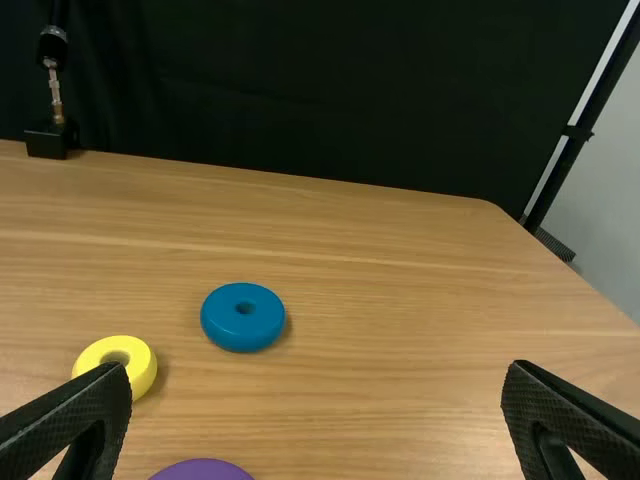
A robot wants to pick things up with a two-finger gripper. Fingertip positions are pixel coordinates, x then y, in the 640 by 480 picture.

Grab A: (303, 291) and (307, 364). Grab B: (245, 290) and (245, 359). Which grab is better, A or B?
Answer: B

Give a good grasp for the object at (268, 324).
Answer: [[188, 315], [295, 326]]

